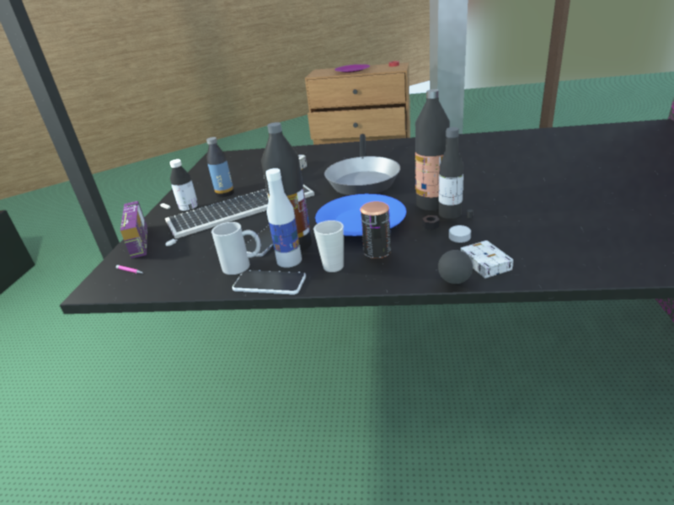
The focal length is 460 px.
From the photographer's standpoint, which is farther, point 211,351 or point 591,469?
point 211,351

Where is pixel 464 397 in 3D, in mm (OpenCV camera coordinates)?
(426, 485, 1530)

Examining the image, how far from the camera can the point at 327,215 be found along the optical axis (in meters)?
1.275

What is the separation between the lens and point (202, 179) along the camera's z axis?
1.655 m

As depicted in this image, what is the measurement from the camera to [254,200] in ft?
4.609

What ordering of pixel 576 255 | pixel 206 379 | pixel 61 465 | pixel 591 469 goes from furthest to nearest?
pixel 206 379, pixel 61 465, pixel 591 469, pixel 576 255

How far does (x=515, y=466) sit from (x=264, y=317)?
3.700ft

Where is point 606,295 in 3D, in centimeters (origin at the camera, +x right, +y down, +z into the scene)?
(53.6, 8.6, 91.2)

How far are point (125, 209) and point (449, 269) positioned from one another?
0.899 metres

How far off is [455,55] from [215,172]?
175.9 cm

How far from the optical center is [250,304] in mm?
1003

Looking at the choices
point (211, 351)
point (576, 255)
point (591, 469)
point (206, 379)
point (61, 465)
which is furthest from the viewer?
point (211, 351)

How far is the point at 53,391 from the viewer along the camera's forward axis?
5.742 ft

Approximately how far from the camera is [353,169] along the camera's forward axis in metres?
1.553

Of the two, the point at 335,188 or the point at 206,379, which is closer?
the point at 335,188

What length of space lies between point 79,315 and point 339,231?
1.722m

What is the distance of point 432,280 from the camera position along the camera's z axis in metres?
0.986

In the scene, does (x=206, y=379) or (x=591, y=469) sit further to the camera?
(x=206, y=379)

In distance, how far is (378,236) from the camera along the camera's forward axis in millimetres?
1047

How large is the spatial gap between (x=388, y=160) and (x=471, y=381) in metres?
0.810

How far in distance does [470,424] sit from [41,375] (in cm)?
164.9

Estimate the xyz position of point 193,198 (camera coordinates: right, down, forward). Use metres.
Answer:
(-0.439, -0.166, 1.399)

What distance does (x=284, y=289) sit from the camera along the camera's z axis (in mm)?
1001
